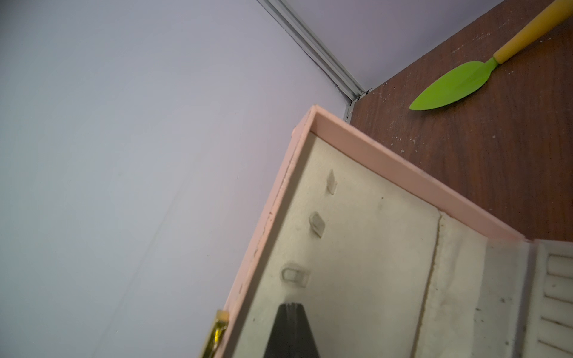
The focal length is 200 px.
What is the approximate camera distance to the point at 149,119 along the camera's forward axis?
1.028 feet

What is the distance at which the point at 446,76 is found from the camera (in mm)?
330

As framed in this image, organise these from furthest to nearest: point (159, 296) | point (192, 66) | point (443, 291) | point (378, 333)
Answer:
point (192, 66), point (159, 296), point (443, 291), point (378, 333)

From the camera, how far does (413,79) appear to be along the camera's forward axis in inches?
15.65

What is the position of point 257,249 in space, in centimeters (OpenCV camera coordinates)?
(-1.3, 2.5, 9.0)

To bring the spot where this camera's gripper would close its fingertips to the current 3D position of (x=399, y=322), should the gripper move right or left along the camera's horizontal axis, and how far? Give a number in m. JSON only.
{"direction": "right", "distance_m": 0.067}

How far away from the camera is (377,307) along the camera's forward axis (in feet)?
0.38

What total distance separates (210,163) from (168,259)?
0.16m

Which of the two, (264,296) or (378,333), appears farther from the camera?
(378,333)

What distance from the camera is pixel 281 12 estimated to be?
0.47 m

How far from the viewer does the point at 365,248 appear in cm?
12.0

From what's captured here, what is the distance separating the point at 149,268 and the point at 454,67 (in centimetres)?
57.1

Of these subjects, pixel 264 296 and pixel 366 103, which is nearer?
pixel 264 296

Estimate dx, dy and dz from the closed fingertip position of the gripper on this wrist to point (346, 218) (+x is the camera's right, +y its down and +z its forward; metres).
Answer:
(0.035, -0.034, 0.023)

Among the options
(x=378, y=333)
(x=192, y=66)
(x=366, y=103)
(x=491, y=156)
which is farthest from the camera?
(x=366, y=103)

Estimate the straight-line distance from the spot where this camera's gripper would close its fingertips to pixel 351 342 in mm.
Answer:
45

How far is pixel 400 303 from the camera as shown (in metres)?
0.12

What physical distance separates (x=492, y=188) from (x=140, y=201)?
1.483ft

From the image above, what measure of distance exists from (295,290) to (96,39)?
424 mm

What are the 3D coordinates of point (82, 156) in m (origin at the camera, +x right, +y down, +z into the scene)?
(-0.276, -0.042, 0.269)

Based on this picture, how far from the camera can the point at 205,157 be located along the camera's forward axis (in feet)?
1.15

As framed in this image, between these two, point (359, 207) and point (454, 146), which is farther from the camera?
point (454, 146)

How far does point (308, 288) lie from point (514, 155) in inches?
10.86

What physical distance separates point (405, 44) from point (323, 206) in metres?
0.55

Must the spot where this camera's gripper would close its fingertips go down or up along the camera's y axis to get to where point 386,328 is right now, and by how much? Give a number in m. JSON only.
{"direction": "down", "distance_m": 0.025}

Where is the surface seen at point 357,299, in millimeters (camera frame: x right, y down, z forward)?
(40, 58, 112)

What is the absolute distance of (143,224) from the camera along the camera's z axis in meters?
0.30
